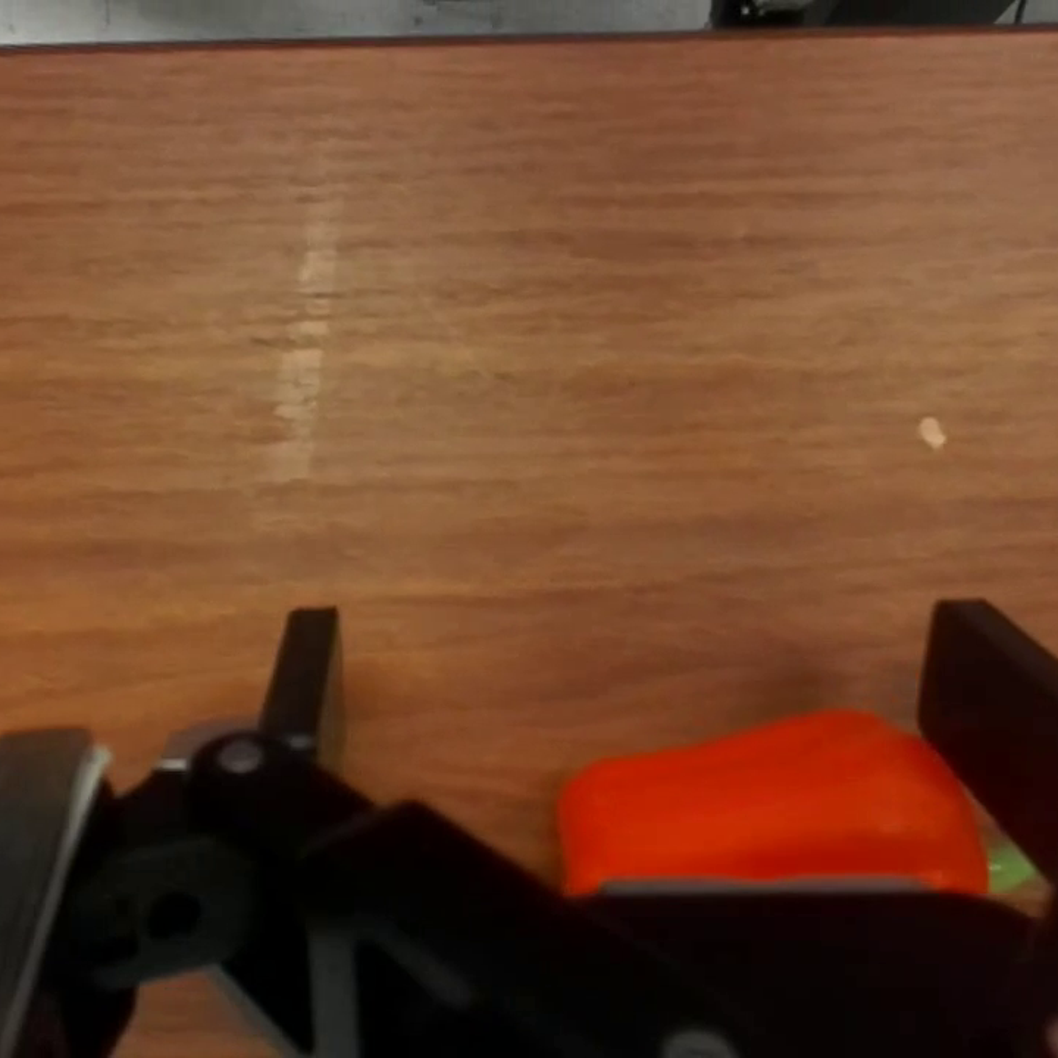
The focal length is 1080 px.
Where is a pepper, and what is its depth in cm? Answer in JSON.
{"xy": [776, 810], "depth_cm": 15.0}
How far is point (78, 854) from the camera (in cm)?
9.9
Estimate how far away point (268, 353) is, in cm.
18.9
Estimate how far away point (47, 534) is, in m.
0.186
